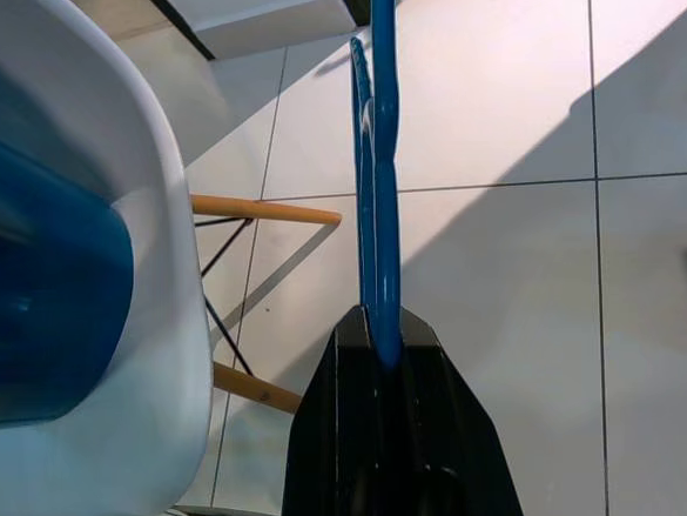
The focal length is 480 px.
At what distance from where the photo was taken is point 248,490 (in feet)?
2.59

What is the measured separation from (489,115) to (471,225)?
193 millimetres

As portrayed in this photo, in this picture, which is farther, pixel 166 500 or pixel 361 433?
pixel 166 500

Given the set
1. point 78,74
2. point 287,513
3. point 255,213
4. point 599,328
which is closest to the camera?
point 287,513

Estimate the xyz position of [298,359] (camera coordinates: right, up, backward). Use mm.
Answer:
(-77, -171, -818)

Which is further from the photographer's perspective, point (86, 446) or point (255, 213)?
point (255, 213)

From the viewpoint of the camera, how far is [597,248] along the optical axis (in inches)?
26.83

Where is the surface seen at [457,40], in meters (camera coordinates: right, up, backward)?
(0.204, 0.392, -0.868)

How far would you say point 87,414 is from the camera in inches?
16.76

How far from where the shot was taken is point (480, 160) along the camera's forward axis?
786 millimetres

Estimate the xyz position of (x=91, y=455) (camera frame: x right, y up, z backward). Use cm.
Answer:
(-21.8, -17.0, -41.0)

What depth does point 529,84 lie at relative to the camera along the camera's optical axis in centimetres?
79.0

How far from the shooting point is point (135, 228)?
42.7cm

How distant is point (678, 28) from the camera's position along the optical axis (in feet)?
2.37

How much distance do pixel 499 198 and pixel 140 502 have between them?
0.63 m

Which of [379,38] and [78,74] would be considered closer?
[379,38]

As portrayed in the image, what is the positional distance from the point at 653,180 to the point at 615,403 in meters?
0.31

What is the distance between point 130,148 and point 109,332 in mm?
161

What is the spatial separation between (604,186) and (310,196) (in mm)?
488

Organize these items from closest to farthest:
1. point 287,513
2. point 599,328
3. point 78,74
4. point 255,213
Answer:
point 287,513
point 78,74
point 599,328
point 255,213

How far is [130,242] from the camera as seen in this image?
44.0cm

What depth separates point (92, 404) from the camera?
0.43 meters

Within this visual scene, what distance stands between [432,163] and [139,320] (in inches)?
22.14
